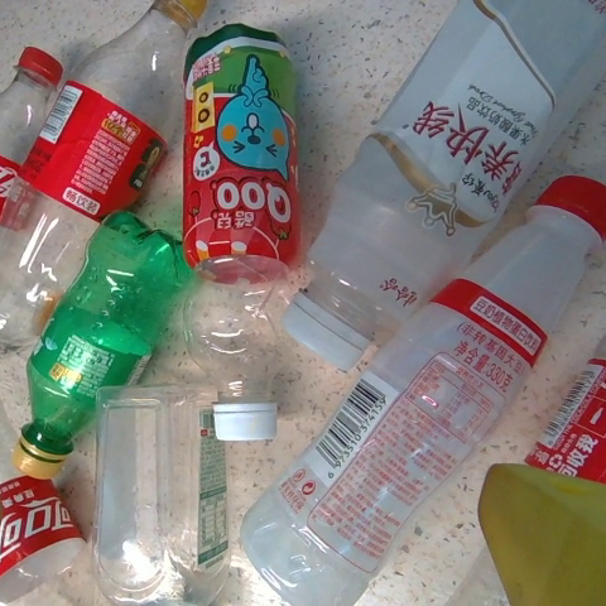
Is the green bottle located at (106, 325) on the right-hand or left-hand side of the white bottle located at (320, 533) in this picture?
left
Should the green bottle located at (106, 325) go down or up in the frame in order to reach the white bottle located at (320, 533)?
down
